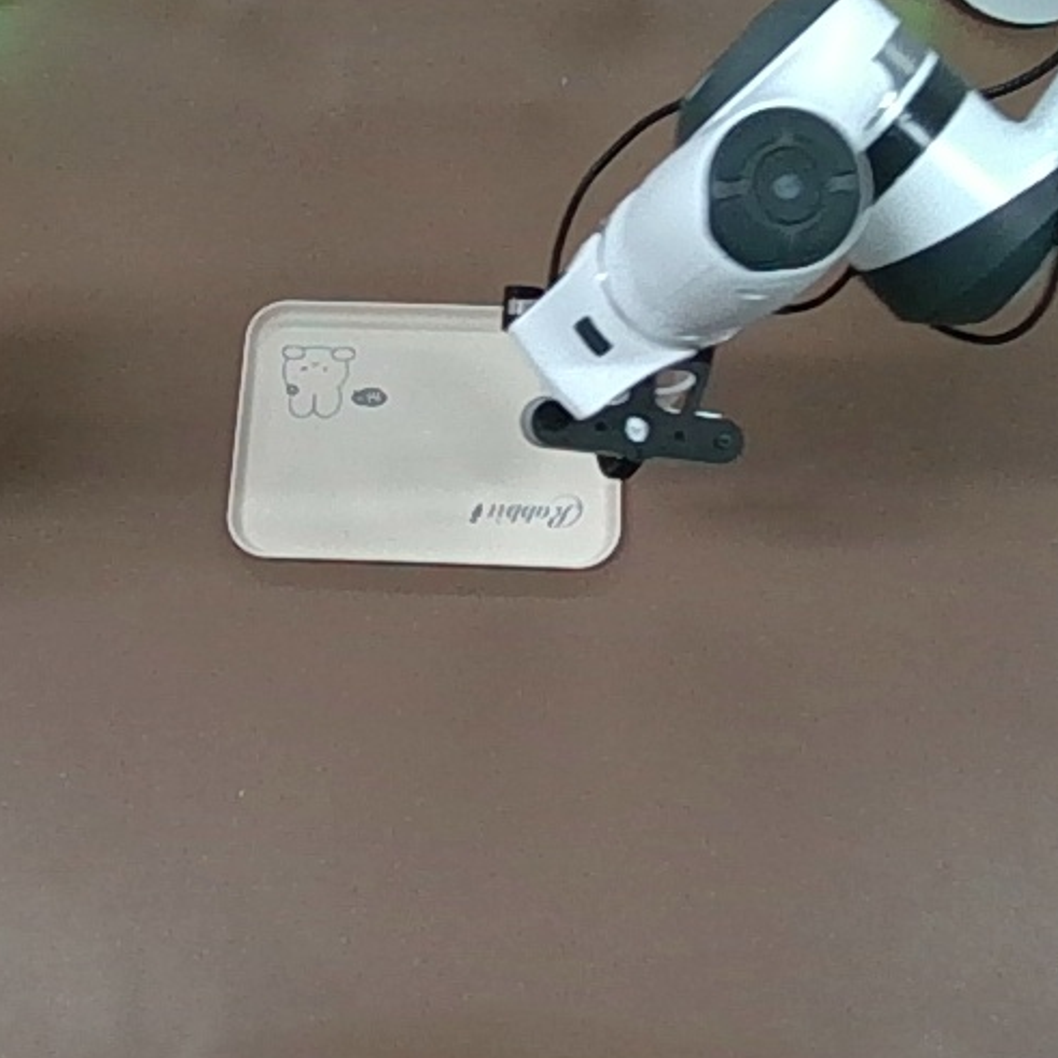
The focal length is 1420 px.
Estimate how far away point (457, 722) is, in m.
1.060
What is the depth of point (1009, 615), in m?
1.078
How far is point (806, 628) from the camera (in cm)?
107.2
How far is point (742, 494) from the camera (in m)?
1.113
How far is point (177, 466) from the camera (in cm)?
113.6
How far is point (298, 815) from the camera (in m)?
1.039
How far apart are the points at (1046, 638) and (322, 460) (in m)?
0.571
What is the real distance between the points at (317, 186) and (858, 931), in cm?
72.9
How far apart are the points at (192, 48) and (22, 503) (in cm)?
44.4
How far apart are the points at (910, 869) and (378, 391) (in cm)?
53.9
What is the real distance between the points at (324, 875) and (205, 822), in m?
0.097
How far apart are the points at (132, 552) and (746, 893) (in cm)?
52.6
